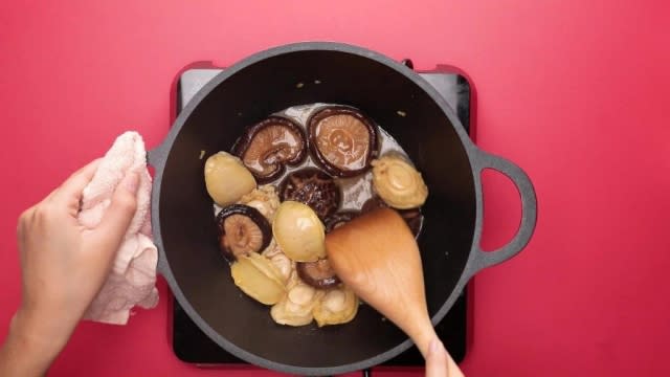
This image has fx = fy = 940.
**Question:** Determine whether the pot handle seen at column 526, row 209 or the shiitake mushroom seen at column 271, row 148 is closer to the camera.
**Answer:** the pot handle

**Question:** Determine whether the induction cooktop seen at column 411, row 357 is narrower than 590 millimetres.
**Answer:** yes

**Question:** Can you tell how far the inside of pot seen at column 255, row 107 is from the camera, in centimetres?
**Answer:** 82.3 centimetres

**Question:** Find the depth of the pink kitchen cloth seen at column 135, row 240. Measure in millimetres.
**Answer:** 745 millimetres

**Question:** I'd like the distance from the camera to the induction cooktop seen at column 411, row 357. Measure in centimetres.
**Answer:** 82.1 centimetres

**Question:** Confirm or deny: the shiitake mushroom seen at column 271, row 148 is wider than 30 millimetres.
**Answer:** yes

